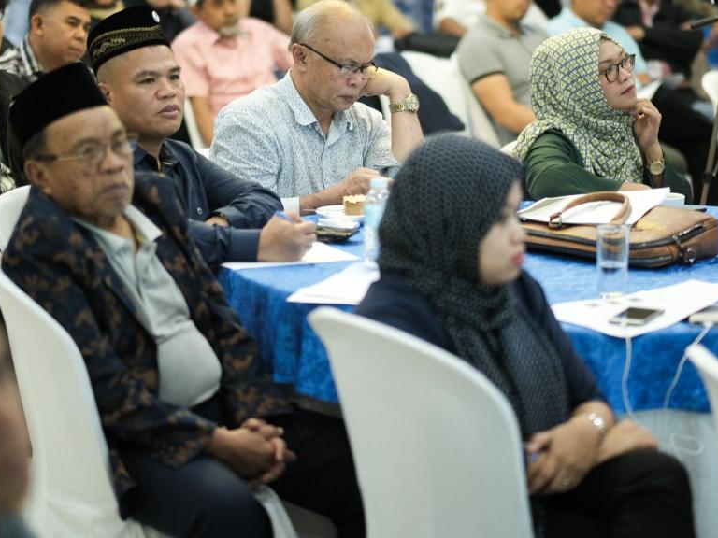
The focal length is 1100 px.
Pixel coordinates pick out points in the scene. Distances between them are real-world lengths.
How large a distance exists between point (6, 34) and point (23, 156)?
4.10 m

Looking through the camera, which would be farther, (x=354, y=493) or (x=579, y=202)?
(x=579, y=202)

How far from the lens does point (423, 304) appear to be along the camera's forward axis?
6.49 ft

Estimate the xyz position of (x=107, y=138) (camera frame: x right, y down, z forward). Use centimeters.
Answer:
(-52, -27, 227)

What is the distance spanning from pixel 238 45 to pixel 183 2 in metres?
0.75

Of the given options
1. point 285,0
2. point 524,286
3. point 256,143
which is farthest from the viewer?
point 285,0

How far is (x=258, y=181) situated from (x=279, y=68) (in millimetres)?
2717

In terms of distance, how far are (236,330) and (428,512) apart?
83cm

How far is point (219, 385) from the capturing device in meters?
2.36

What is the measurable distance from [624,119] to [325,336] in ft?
7.10

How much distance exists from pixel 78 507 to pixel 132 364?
0.30 meters

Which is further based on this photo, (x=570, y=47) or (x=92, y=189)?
(x=570, y=47)

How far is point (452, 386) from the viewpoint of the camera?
1.57 m

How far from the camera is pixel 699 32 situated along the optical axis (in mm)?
6629

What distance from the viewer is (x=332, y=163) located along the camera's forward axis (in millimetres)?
3682

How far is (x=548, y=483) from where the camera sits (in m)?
1.92

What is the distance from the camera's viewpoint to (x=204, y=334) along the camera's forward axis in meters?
2.36

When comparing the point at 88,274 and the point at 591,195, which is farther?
the point at 591,195

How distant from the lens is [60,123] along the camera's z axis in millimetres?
2249

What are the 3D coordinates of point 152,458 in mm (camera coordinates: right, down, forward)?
(-400, 367, 2144)

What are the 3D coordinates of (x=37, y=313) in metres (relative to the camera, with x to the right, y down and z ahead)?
(-0.59, 0.08, 2.02)

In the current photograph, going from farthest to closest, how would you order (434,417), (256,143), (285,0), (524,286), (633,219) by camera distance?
(285,0)
(256,143)
(633,219)
(524,286)
(434,417)

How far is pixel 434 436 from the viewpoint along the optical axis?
5.34 feet
